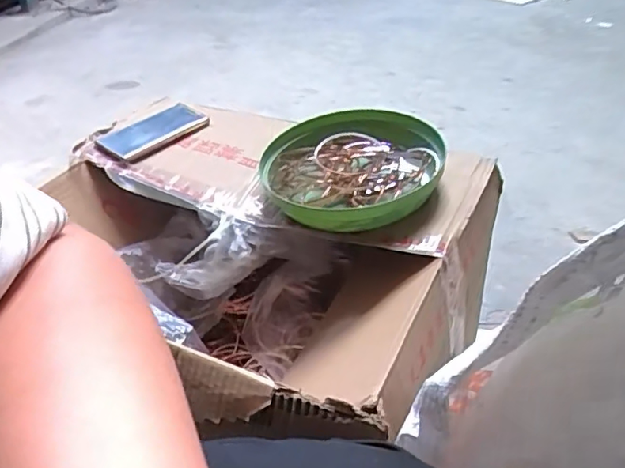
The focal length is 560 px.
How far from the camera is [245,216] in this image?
710 millimetres

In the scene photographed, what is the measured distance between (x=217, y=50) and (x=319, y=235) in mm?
2241

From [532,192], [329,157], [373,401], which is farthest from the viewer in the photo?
[532,192]

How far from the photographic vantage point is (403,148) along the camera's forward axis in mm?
751

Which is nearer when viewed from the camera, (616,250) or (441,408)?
(616,250)

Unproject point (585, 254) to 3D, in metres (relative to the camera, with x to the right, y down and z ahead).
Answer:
(0.156, 0.012, 0.323)

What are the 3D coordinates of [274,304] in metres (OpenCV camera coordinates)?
(-0.054, 0.099, 0.792)

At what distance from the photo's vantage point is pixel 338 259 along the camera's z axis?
2.904 feet

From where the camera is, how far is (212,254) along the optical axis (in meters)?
0.720

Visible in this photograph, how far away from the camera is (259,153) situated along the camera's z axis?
804mm

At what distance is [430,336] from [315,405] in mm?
173

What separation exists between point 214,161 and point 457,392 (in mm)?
491

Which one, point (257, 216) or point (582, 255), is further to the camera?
point (257, 216)

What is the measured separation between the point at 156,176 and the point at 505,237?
0.988m

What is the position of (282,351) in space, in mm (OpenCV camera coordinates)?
(-40, 157, 754)

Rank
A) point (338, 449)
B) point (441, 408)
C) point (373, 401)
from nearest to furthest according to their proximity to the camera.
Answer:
point (338, 449), point (441, 408), point (373, 401)

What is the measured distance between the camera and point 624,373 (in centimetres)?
35.3

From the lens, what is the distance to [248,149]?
0.823 m

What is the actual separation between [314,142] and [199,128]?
18.4cm

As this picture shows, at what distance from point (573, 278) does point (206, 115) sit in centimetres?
66.8

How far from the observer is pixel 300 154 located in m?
0.765

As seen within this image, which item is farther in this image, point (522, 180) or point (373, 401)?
point (522, 180)

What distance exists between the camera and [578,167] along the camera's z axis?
180.3 centimetres
